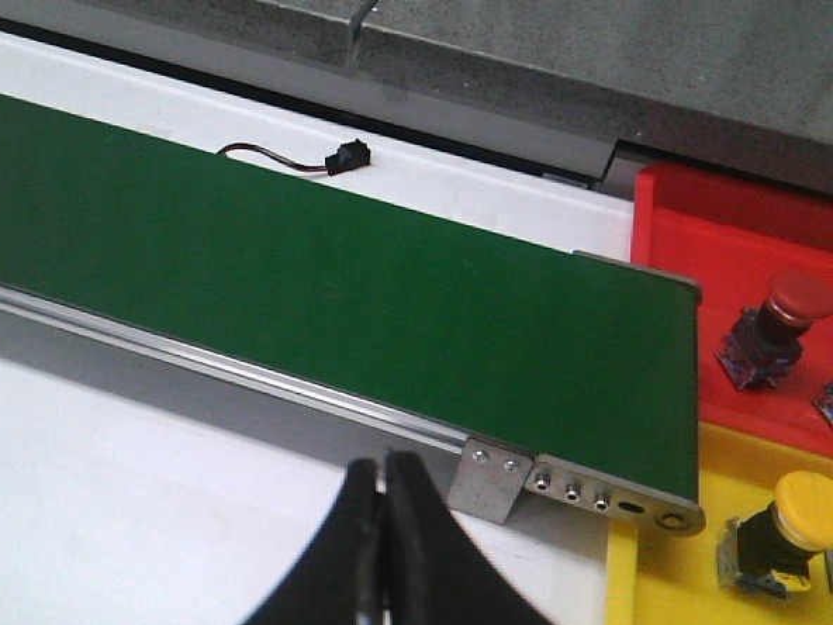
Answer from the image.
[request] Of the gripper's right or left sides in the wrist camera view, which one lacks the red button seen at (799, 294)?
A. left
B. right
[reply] A
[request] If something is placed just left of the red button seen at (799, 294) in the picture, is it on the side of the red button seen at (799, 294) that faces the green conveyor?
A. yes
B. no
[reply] A
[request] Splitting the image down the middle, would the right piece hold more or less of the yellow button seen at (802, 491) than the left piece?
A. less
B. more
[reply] B
